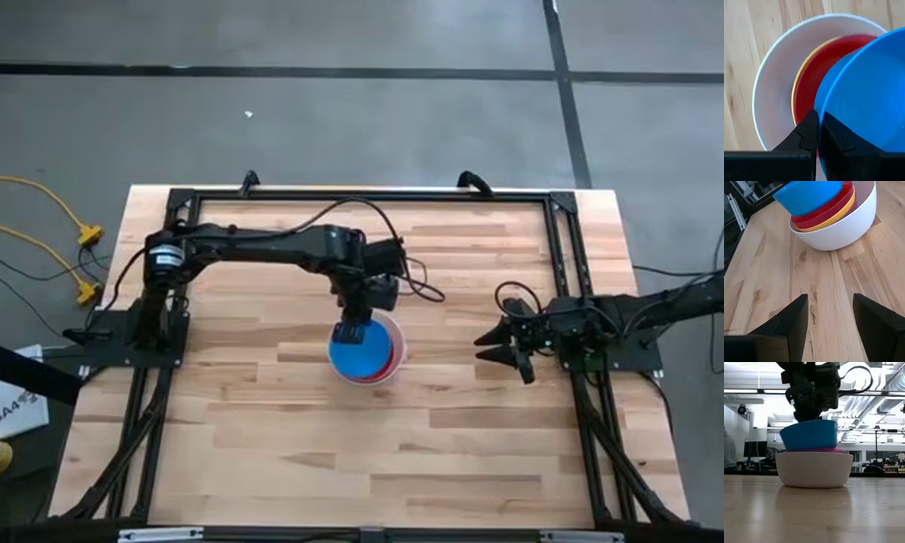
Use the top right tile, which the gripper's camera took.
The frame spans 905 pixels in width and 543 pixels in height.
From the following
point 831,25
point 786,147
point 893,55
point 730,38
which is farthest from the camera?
point 730,38

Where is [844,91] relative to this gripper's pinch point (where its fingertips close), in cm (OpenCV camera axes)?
(2.0, -1.9, 1.4)

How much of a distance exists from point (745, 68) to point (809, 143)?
0.15 meters

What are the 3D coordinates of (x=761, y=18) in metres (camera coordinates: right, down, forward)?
(-0.063, -0.085, 0.187)

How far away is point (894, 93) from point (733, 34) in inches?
6.95

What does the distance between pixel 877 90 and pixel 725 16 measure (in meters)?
0.18

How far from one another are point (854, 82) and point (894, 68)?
0.116 ft

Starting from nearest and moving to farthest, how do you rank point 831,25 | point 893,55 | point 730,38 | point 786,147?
point 786,147 → point 893,55 → point 831,25 → point 730,38

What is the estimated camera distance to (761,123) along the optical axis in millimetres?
142

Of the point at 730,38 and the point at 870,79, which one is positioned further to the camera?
the point at 730,38

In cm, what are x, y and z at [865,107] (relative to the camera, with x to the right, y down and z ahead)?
(4.1, 1.4, 13.4)

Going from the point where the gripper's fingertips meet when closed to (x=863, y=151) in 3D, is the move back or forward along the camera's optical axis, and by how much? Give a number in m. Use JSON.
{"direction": "back", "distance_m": 0.051}

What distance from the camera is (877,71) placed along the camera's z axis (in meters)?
0.13

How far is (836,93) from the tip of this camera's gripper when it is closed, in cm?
2.6

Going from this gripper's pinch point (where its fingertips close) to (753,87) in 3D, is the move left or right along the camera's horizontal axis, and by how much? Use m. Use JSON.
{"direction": "left", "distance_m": 0.074}

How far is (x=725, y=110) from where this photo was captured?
17.8 cm

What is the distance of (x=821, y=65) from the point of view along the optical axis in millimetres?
139

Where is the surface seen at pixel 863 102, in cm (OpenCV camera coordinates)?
(3.9, 0.9, 13.2)

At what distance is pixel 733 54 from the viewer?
0.590 ft

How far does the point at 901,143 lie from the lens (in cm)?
14.2

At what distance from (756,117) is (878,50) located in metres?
0.11

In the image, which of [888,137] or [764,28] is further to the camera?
[764,28]

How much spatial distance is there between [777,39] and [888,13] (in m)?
0.16

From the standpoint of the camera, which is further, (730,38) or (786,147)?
(730,38)

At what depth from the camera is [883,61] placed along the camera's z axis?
0.13 metres

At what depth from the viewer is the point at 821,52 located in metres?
0.14

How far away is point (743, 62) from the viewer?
0.600 feet
